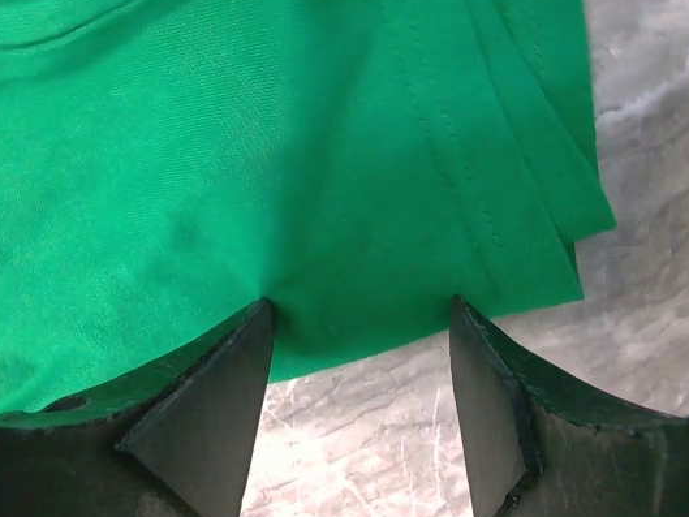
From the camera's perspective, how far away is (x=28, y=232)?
14.4 centimetres

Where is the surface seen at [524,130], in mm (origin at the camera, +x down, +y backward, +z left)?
(-34, -134, -48)

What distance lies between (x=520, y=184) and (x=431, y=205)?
2.5cm

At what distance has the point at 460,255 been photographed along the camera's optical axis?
0.483 feet

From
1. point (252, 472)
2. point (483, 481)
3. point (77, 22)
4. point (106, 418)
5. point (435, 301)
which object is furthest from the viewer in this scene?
point (252, 472)

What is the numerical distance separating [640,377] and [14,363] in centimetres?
19.6

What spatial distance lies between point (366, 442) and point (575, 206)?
0.331 ft

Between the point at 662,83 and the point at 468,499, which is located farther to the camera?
the point at 468,499

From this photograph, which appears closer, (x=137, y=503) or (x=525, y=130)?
(x=137, y=503)

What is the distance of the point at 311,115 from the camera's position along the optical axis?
13.3 cm

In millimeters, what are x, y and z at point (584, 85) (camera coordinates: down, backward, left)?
(-46, -130, -63)

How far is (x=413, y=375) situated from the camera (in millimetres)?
163

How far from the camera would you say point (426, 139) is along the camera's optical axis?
13.5 cm

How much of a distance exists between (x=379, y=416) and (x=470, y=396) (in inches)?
2.44

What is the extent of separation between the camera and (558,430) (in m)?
0.059

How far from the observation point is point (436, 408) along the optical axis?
0.168 m

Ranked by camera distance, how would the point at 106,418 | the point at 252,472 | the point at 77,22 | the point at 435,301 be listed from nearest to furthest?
the point at 106,418 < the point at 77,22 < the point at 435,301 < the point at 252,472

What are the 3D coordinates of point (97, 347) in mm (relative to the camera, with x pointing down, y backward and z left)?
(26, -157, 73)

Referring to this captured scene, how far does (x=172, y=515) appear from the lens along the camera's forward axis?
0.082 metres

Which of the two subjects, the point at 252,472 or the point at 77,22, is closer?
the point at 77,22

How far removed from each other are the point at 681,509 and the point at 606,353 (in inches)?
5.30

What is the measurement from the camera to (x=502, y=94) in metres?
0.131
